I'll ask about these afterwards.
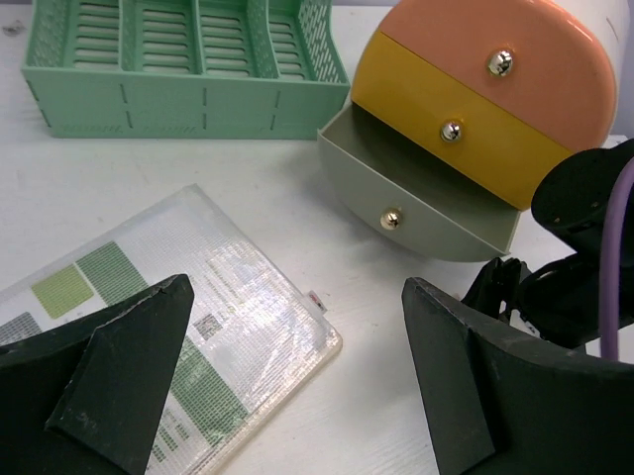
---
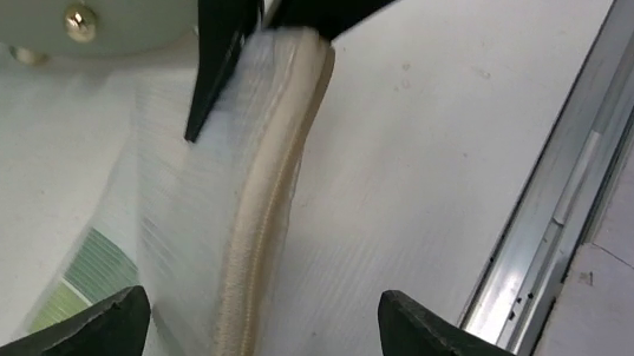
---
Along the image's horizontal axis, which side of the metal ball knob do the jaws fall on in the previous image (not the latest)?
left
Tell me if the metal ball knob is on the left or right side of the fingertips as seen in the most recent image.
left
